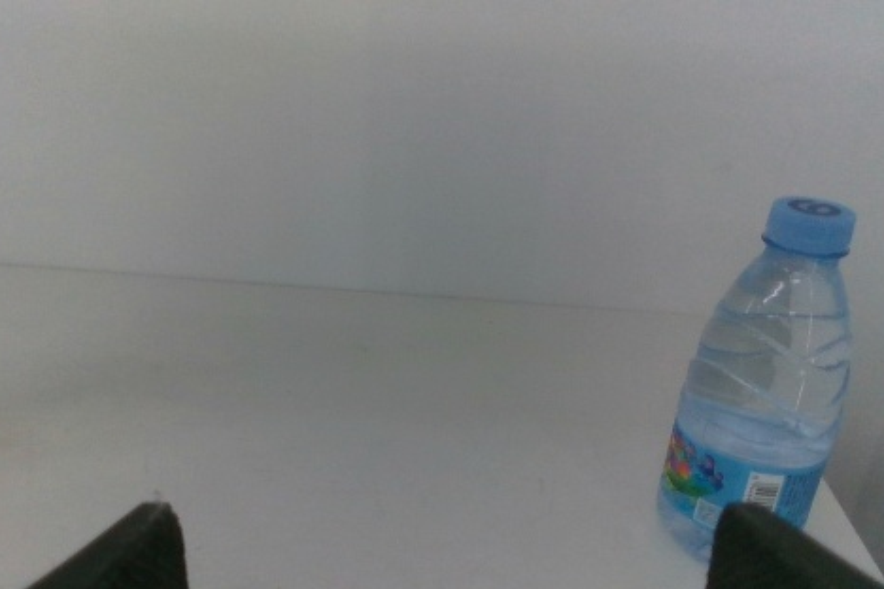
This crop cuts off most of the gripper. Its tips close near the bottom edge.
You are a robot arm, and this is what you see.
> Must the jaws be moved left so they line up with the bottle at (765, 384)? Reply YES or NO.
NO
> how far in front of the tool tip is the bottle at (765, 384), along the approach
about 22.7 centimeters
